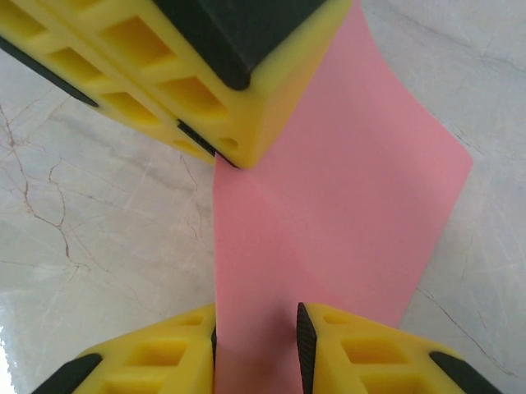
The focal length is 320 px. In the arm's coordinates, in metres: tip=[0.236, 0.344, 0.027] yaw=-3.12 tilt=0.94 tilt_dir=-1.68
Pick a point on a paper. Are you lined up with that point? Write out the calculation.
Paper: pixel (329, 213)
Going straight down, the gripper lands at: (264, 319)
Error right in the image ≈ 0.027 m
Error up in the image ≈ 0.039 m
Image right, in the arm's axes = (cos(yaw), sin(yaw)) = (cos(-3.12), sin(-3.12)) = (-1.000, -0.022)
Image up, in the arm's axes = (-sin(yaw), cos(yaw)) = (0.022, -1.000)
Move = error right · image right + error up · image up = 0.027 · (-1.000, -0.022) + 0.039 · (0.022, -1.000) = (-0.026, -0.040) m
Goal = tip + move = (0.236, 0.344) + (-0.026, -0.040) = (0.210, 0.304) m
Length of the move = √((-0.026)² + (-0.040)²) = 0.048 m
Lined up (within 0.02 m)? 0.048 ≥ 0.02, so no
